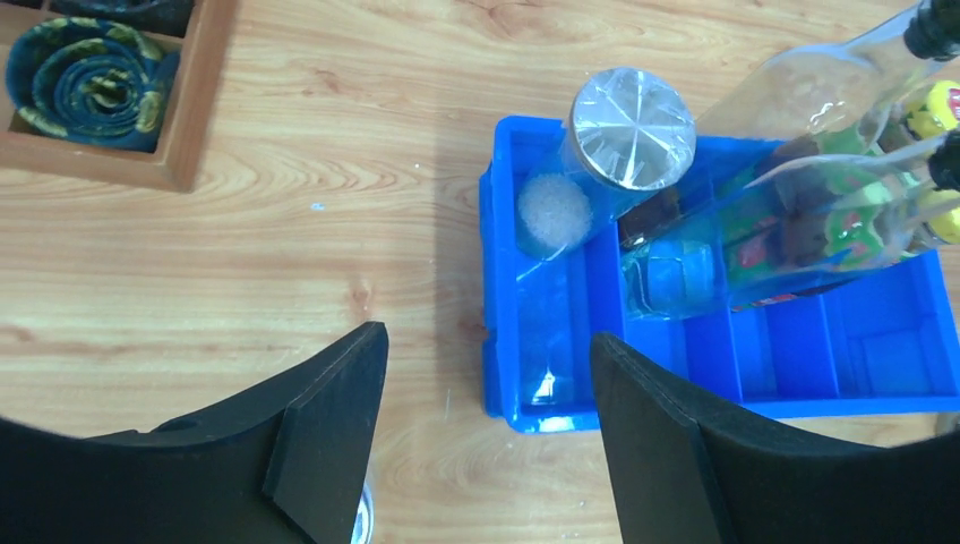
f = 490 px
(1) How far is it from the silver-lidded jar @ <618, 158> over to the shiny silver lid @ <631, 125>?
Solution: 0.8in.
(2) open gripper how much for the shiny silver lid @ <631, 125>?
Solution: 2.6in.
